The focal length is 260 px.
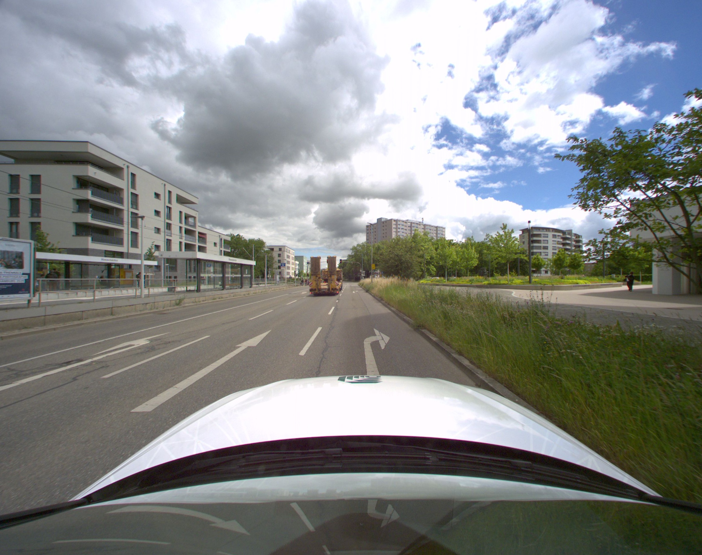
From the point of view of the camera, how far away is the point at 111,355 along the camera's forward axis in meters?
5.48

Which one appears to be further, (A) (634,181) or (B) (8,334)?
(B) (8,334)

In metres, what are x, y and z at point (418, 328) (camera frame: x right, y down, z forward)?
(1.71, 1.41, 7.22)

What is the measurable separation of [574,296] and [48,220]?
5424cm

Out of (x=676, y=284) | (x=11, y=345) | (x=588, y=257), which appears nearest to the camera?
(x=588, y=257)

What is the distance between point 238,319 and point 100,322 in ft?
17.1

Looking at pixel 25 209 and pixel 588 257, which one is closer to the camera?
pixel 588 257

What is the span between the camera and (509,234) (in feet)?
86.1

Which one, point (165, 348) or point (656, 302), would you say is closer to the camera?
point (165, 348)

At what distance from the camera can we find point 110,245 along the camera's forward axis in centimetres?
3523

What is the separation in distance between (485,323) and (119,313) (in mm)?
14480

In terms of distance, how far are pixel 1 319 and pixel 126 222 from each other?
38.7 meters

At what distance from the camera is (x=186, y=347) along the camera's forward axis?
611 cm

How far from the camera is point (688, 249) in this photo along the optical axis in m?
3.31

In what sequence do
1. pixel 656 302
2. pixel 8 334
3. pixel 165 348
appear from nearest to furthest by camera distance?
pixel 165 348, pixel 8 334, pixel 656 302

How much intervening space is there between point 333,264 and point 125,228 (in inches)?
1377

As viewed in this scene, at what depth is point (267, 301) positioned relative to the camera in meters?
18.9

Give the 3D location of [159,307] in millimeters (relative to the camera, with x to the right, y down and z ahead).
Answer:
(-10417, 1682, 13969)

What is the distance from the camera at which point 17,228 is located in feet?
106

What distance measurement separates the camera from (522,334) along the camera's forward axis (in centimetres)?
361

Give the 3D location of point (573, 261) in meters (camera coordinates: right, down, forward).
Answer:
(3.61, -0.24, 4.35)

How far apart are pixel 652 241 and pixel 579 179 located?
4.65 ft

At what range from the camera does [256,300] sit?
66.9ft
